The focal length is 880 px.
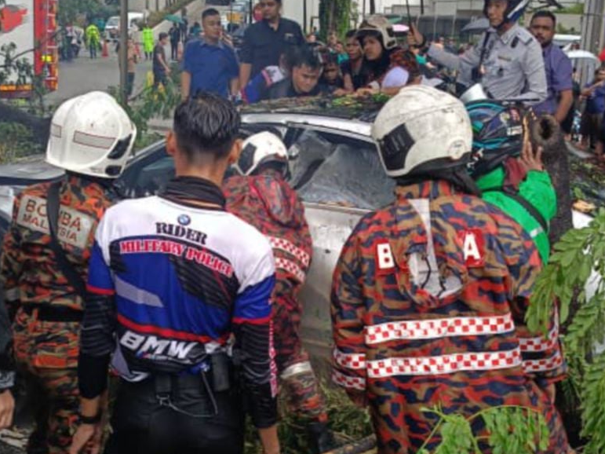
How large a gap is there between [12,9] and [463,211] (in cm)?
815

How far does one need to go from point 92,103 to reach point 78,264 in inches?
21.6

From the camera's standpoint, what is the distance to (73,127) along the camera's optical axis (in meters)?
2.95

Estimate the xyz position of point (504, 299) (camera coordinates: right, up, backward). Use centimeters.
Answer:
(55, -20, -240)

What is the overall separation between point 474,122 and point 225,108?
3.43 ft

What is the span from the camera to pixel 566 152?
345cm

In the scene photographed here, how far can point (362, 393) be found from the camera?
2553 millimetres

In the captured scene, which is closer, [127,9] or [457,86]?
[457,86]

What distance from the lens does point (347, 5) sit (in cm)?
1210

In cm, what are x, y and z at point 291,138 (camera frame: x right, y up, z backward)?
(-6, 50, -501)

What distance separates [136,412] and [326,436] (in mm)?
1536

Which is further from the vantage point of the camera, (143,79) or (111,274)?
(143,79)

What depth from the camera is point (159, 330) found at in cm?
240

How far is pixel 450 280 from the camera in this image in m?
2.37

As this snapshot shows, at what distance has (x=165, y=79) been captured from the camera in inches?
365

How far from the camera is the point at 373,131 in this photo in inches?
100.0

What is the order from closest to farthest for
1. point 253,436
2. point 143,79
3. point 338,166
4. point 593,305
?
point 593,305
point 253,436
point 338,166
point 143,79

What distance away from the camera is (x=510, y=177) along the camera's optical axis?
294 cm

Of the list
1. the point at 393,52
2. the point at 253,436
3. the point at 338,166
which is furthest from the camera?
the point at 393,52

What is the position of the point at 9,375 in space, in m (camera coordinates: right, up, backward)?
(-0.84, -0.43, -2.52)

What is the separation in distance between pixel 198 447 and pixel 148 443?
0.14m

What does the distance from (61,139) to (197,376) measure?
103 cm

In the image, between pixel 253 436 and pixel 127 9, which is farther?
pixel 127 9
